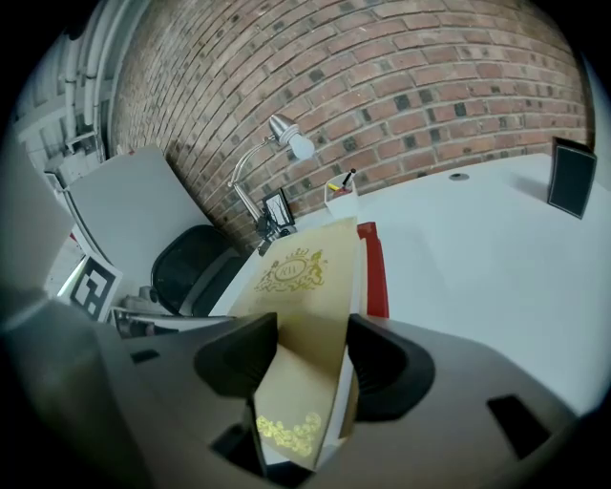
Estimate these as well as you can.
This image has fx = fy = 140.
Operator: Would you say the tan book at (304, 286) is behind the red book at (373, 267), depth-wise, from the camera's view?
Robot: No
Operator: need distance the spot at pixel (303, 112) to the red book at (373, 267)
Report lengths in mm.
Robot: 468 mm
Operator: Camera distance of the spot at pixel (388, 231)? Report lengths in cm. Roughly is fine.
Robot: 27 cm
